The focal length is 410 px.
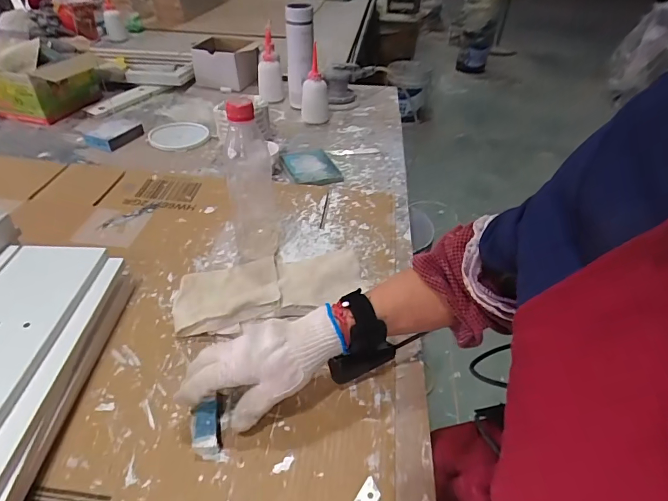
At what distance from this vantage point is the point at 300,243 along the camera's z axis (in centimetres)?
63.0

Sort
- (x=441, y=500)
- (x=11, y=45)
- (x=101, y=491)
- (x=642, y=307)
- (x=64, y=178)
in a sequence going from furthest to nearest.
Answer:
(x=11, y=45)
(x=64, y=178)
(x=441, y=500)
(x=101, y=491)
(x=642, y=307)

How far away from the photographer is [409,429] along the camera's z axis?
1.352 feet

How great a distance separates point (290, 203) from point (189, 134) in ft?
1.188

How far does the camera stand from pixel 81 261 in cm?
50.0

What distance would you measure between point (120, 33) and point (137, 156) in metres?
0.806

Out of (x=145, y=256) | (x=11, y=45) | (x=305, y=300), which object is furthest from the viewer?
(x=11, y=45)

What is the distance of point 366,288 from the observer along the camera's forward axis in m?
0.565

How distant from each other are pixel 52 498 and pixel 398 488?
301mm

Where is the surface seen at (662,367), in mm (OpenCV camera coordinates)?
(129, 46, 161)

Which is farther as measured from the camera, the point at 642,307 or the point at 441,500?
the point at 441,500

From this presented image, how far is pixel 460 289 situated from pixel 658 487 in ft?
0.760

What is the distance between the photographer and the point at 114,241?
63.7 centimetres

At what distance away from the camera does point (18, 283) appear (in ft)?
1.494

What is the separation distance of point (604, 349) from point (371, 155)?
0.741 m

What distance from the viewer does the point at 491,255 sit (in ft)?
1.137

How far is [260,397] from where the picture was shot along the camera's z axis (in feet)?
1.246

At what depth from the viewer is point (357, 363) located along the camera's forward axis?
1.396 ft

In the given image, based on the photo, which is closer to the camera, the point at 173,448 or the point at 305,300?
the point at 173,448

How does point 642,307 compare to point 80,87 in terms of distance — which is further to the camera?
point 80,87

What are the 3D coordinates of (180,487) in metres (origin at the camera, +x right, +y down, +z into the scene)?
(-0.136, 0.210, 0.365)

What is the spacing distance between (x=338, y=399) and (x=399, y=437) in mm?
71

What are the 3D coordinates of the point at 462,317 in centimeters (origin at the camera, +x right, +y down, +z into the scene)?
(11.9, 6.2, 37.9)
